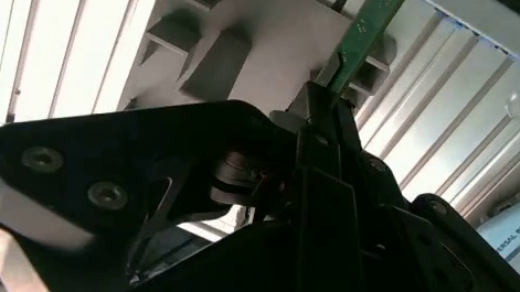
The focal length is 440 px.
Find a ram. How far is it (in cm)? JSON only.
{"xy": [378, 8], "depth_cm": 16.4}
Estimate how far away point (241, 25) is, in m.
0.384
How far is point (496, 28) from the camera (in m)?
0.209
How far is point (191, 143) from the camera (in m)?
0.098
